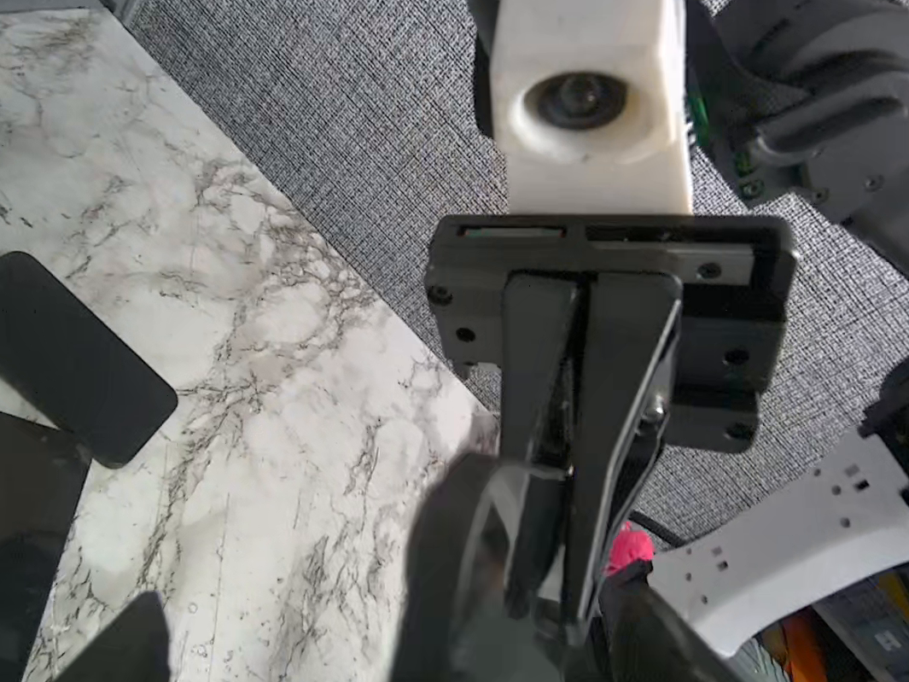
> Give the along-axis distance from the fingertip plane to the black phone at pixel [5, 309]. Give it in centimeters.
It's 26.1 centimeters.
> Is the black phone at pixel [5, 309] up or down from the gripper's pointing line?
You'd move down.
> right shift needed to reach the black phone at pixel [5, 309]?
no
